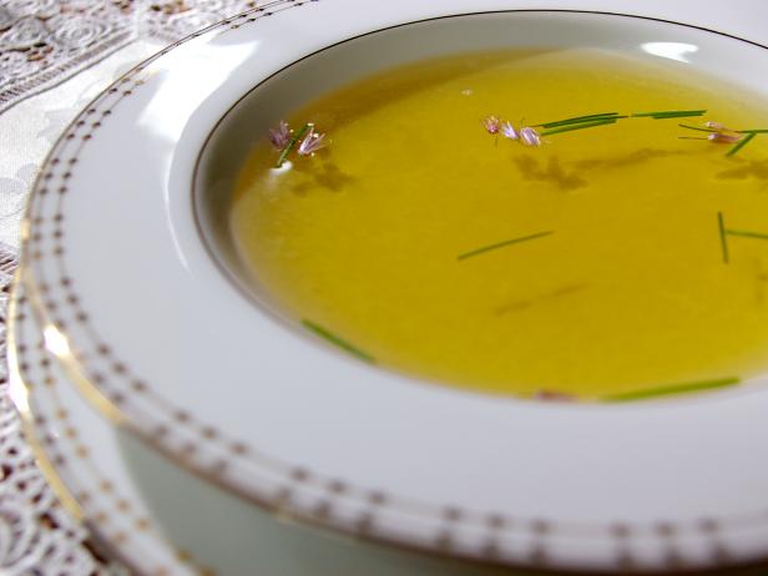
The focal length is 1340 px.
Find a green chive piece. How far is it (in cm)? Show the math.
Position in the image: (672, 389)
Opposite edges: (601, 399), (739, 380)
Apparent size = √((739 - 601)² + (399 - 380)²) = 139 px
True size ≈ 3.0 cm
Distance from the camera = focal length × true size / apparent size = 1340 × 3.0 / 139 = 28.9 cm
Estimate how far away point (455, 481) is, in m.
0.253
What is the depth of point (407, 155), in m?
0.364
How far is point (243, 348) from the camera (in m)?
0.278
